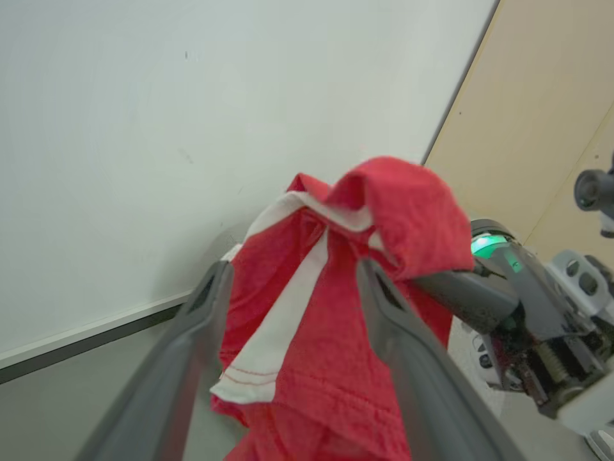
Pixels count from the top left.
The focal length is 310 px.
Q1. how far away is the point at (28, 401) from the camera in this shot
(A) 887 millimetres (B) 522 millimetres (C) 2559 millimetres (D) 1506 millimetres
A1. (B) 522 millimetres

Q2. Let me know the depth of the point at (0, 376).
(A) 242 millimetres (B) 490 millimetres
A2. (B) 490 millimetres

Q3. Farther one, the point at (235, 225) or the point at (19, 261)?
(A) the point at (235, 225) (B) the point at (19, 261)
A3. (A) the point at (235, 225)

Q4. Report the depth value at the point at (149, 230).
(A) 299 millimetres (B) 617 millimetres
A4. (B) 617 millimetres

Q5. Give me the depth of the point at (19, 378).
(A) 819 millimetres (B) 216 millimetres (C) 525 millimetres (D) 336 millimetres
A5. (C) 525 millimetres

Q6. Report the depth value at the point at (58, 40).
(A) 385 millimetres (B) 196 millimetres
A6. (A) 385 millimetres

